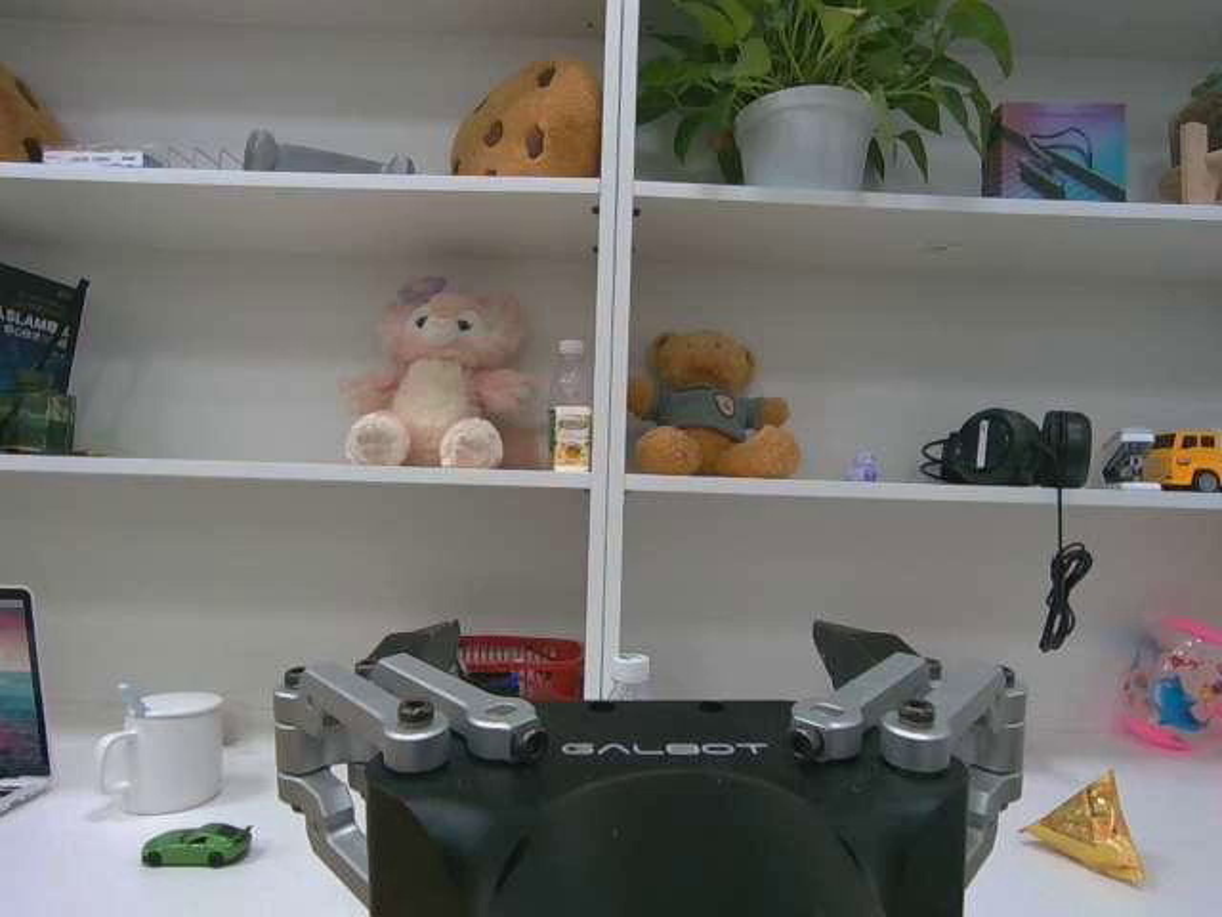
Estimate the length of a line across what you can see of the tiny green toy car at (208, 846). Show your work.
True size ≈ 8.5 cm
Endpoints: (144, 846), (251, 846)
Size in the image = 251 - 144 = 107 px
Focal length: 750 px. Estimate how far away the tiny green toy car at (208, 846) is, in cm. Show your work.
Depth = focal length · true size / size in the image = 750 · 8.5 / 107 = 59.6 cm
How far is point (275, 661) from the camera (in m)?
1.068
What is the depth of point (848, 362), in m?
1.116
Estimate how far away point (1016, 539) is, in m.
1.106
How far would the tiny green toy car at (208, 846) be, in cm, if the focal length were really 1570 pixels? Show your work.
Depth = focal length · true size / size in the image = 1570 · 8.5 / 107 = 124.7 cm
